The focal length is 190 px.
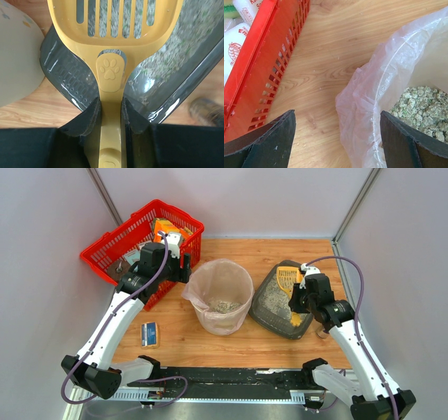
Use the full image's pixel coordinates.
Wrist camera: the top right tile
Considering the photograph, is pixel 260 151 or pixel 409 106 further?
pixel 409 106

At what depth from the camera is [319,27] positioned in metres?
0.451

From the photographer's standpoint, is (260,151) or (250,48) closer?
(260,151)

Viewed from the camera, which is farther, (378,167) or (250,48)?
(250,48)

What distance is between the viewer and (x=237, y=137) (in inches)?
10.02

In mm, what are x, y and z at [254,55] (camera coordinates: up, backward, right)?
(30, -206, -89)

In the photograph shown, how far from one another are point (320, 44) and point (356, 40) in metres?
0.085

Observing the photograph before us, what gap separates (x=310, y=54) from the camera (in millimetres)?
439

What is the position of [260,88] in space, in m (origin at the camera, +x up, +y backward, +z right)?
(-0.007, -0.290, -0.117)

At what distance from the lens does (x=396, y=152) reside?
10.5cm

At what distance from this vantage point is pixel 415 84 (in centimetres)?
40.5

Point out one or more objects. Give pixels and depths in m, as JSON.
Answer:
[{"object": "red basket", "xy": [277, 52], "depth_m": 0.316}]

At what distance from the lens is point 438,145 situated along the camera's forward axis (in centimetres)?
8.1

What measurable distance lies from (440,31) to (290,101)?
1.052 ft

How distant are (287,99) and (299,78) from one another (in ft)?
0.177

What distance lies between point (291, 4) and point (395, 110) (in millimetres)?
282

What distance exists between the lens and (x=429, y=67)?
13.06 inches

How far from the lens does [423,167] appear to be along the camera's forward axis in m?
0.072
